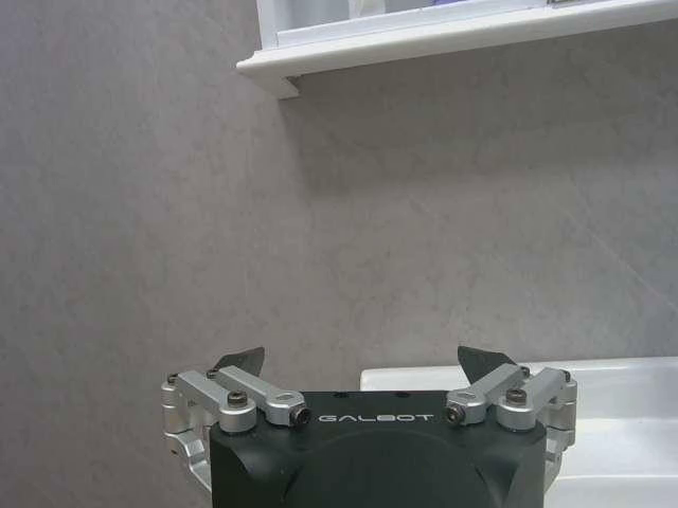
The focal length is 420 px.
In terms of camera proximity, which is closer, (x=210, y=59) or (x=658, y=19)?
(x=658, y=19)

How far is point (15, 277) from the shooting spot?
23.10 inches

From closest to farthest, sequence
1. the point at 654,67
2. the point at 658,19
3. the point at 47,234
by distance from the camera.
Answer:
the point at 658,19
the point at 654,67
the point at 47,234

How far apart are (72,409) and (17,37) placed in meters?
0.519

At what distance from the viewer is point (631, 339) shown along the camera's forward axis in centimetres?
48.4

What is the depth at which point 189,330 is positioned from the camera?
56.8cm

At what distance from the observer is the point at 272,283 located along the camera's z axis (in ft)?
1.765

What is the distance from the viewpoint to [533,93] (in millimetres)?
452

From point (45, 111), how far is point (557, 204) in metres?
0.652

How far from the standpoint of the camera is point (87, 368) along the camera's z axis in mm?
601

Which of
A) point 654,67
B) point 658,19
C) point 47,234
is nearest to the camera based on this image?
point 658,19

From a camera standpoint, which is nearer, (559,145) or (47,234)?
(559,145)

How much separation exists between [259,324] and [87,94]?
0.368m

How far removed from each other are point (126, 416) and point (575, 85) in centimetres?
72.9

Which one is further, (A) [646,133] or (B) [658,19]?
(A) [646,133]

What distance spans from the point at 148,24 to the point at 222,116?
142 millimetres

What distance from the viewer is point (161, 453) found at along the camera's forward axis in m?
0.620

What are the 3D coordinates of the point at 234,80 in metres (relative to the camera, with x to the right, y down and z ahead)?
(-0.130, -0.214, 0.498)

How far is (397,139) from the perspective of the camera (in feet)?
1.582

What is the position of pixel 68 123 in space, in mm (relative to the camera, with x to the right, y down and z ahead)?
(-358, -176, 535)

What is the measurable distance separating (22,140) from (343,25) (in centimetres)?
46.5

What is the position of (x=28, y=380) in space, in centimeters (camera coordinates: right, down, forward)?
(-47.4, 18.4, 61.7)

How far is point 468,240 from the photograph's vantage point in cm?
49.2
